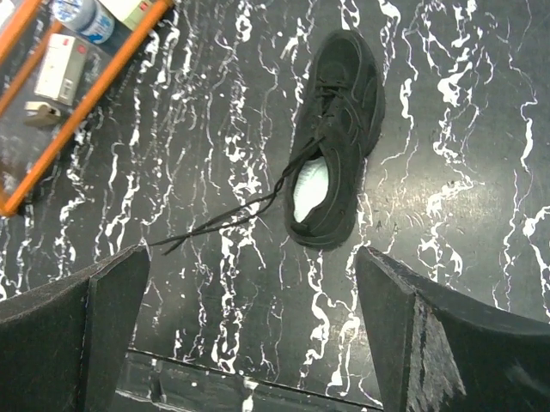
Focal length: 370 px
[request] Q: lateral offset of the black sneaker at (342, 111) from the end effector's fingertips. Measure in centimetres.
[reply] 9.8 centimetres right
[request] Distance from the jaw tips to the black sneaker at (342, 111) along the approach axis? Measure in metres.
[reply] ~0.287 metres
